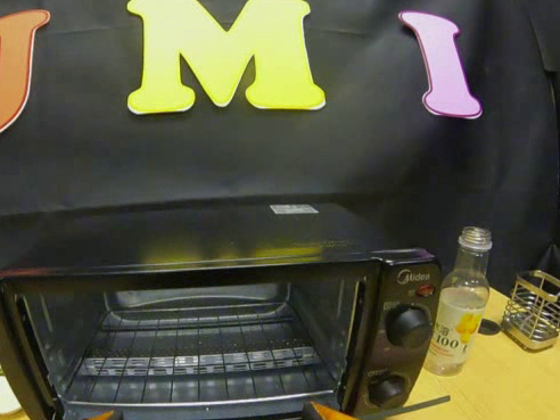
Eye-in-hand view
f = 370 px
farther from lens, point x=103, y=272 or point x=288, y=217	Point x=288, y=217.
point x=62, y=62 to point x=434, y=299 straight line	0.707 m.
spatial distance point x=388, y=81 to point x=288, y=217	0.492 m.
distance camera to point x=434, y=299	0.262 m.
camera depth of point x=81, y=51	0.551 m.
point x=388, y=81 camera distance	0.687 m.
